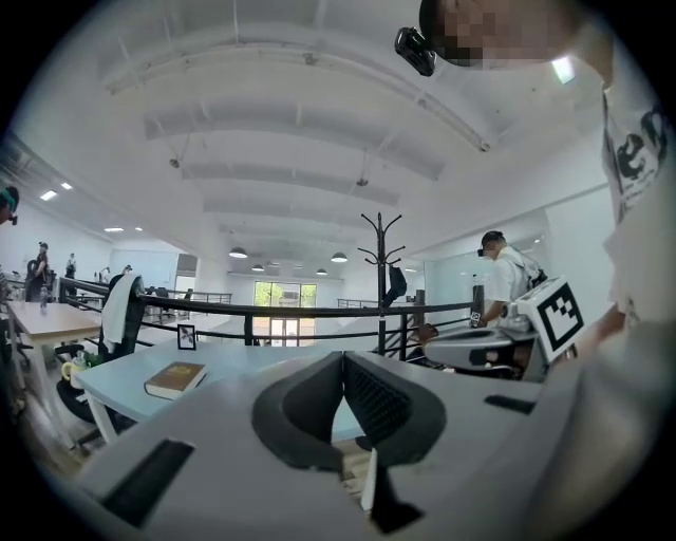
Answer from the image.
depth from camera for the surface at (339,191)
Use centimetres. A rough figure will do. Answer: 377 centimetres
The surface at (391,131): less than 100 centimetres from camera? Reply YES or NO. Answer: NO
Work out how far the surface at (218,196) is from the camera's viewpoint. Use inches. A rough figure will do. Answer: 150 inches
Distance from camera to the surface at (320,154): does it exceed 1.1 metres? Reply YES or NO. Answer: YES
